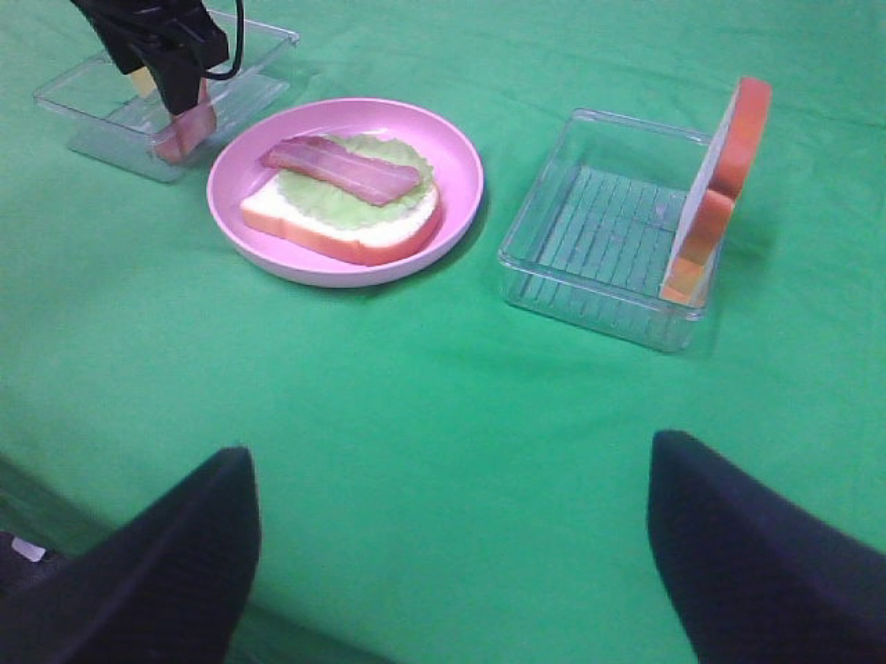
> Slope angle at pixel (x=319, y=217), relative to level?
~18 degrees
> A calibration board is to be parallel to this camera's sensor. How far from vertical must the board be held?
~51 degrees
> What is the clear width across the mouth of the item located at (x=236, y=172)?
~199 millimetres
